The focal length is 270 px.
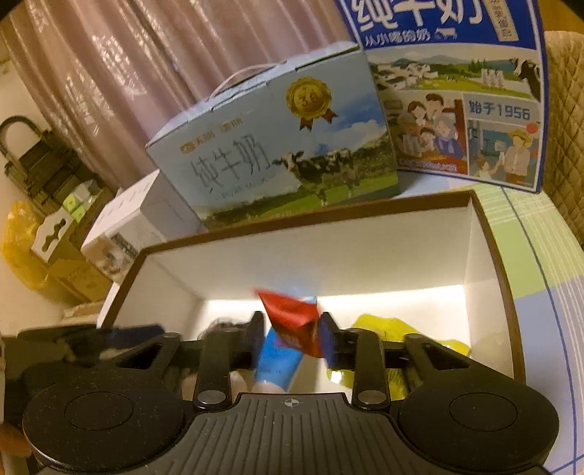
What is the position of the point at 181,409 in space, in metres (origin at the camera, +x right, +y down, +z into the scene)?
(-0.025, 0.035, 0.051)

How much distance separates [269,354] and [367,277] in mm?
113

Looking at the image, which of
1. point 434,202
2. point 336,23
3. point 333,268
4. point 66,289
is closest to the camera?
point 434,202

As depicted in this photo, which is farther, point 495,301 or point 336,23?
point 336,23

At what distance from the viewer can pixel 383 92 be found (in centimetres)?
28.5

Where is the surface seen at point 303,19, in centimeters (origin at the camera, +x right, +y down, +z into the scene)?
(4.4, -92.6, 78.5)

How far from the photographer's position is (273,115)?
10.35 inches

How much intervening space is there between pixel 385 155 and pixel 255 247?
18.8 centimetres

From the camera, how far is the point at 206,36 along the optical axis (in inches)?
33.30

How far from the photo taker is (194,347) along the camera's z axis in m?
0.083

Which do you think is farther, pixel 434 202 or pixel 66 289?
pixel 66 289

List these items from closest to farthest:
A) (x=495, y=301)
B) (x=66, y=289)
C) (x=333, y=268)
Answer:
(x=495, y=301) → (x=333, y=268) → (x=66, y=289)

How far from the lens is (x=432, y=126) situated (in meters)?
0.282

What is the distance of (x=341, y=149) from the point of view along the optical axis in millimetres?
292

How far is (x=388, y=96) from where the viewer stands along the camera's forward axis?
28.5 cm

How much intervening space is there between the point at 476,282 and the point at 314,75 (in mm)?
238

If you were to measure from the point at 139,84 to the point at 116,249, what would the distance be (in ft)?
3.595

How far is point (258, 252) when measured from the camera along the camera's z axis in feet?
0.826

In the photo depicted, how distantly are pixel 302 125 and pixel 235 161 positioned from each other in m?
0.090

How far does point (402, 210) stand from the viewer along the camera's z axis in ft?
0.587

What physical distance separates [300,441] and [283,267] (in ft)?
0.714

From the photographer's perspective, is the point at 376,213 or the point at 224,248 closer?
the point at 376,213

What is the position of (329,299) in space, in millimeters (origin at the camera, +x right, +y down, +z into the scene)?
(40, 48, 285)
